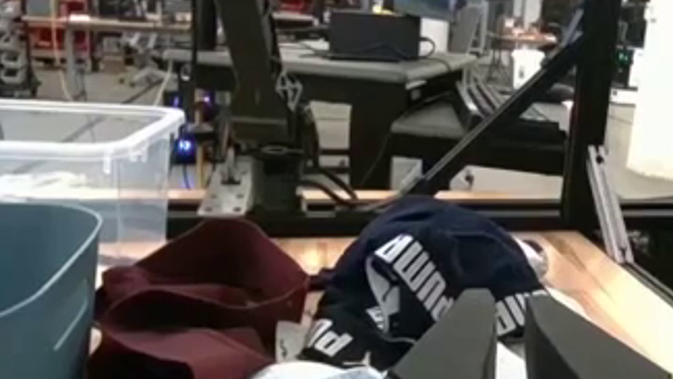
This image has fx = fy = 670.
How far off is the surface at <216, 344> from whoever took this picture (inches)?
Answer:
Roughly 16.4 in from the viewpoint.
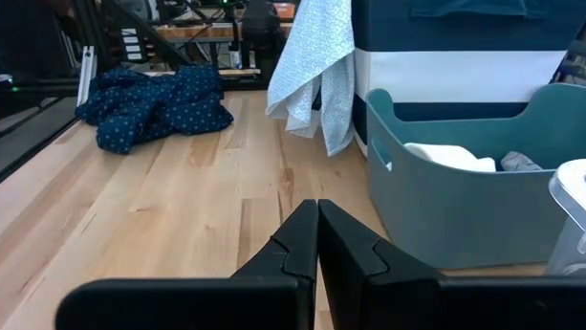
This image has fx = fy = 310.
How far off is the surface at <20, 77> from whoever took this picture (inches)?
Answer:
Roughly 27.0 in from the viewpoint.
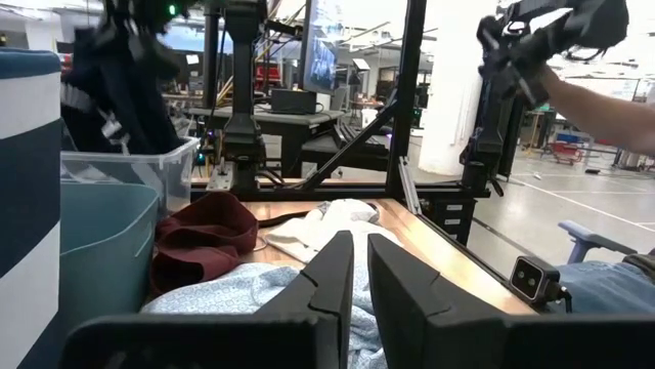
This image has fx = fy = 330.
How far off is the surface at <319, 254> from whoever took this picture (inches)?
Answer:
Roughly 3.4 in from the viewpoint.
